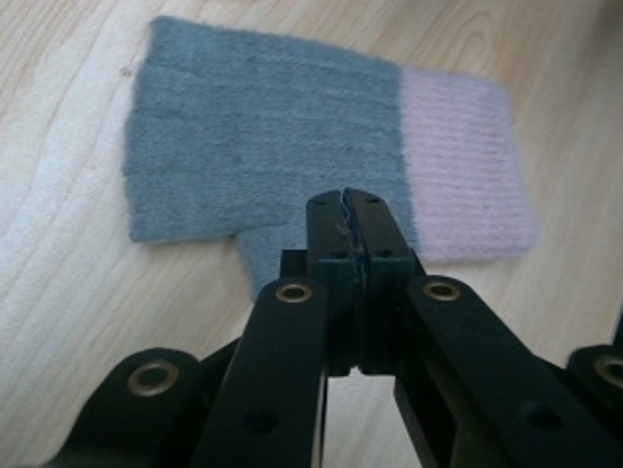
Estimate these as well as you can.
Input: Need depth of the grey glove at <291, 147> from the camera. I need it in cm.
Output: About 16.1 cm.
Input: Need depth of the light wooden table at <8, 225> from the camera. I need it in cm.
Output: About 14.4 cm.
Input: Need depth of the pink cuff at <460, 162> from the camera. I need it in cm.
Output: About 17.3 cm.
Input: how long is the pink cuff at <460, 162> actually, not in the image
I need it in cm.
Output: About 7.9 cm.
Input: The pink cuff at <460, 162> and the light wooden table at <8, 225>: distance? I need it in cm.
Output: About 16.9 cm.
